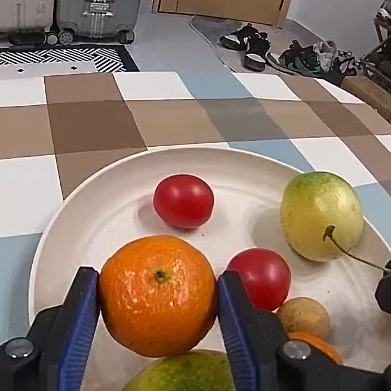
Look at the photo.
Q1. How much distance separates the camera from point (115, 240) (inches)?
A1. 8.4 inches or so.

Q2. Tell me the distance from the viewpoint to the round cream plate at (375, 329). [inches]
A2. Around 8.2 inches.

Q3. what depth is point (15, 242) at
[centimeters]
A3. The camera is 20.1 centimeters from point (15, 242).

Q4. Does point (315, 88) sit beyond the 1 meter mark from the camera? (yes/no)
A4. No

